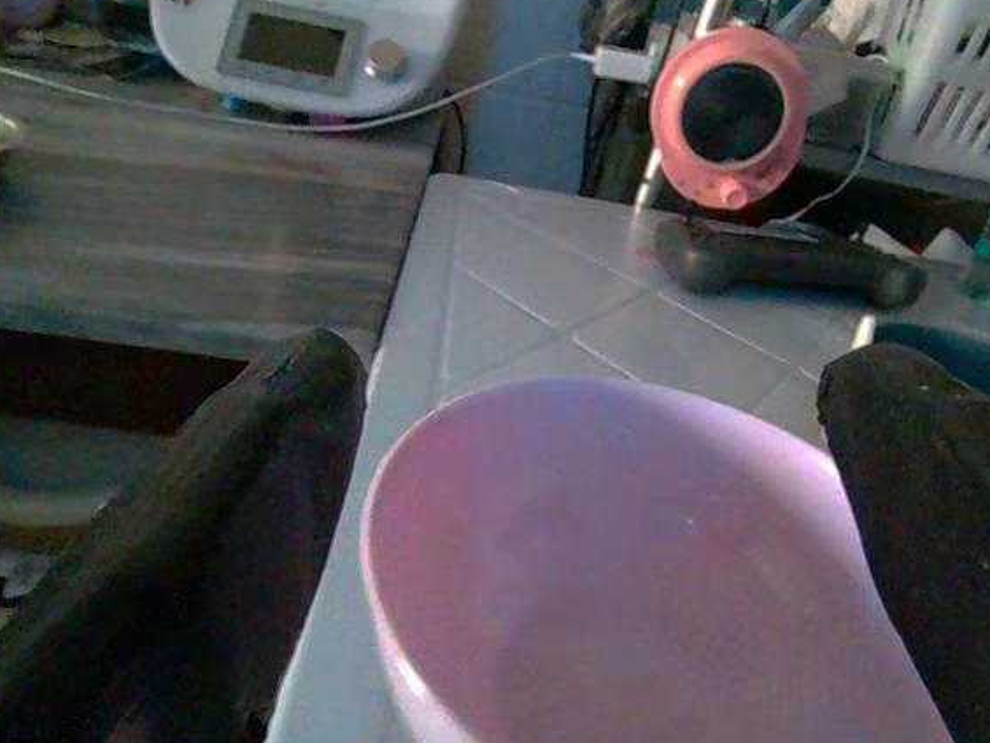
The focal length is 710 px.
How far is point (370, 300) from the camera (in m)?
0.379
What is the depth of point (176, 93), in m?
0.668
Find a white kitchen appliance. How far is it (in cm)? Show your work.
Pixel: (254, 30)
Opposite edges: (153, 17), (461, 17)
Size in the image = 461 - 153 = 308 px
Actual size ≈ 27.7 cm
Distance from the camera = focal length * actual size / size in the image = 710 * 27.7 / 308 = 63.9 cm
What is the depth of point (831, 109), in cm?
62.2
